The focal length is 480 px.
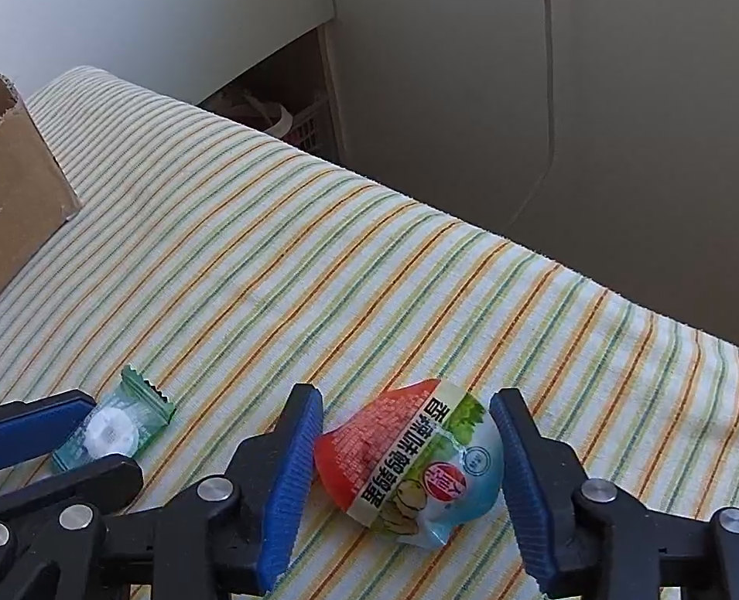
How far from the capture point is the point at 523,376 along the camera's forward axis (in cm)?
12.9

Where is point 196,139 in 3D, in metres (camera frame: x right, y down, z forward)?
(-0.083, -0.075, 0.207)

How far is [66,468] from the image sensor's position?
122mm

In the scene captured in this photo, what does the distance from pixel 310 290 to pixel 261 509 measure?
0.09m

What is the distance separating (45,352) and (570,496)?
0.18 meters

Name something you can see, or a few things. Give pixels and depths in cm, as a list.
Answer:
- red egg-shaped snack pack (410, 463): 10.6 cm

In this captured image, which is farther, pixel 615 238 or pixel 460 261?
pixel 615 238

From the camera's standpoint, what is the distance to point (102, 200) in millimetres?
196

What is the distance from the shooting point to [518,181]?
21.69 inches

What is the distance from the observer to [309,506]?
11.6 centimetres

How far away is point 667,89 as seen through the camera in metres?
0.34

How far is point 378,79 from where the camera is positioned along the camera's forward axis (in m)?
0.58

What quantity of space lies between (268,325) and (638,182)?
0.45 meters

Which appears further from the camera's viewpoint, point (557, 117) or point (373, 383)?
point (557, 117)

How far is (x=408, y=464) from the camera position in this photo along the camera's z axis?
106mm

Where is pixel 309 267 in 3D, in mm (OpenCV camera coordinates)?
(-20, -11, 158)

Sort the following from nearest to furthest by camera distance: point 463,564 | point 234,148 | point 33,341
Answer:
point 463,564 → point 33,341 → point 234,148

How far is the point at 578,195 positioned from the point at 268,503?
52.0 centimetres
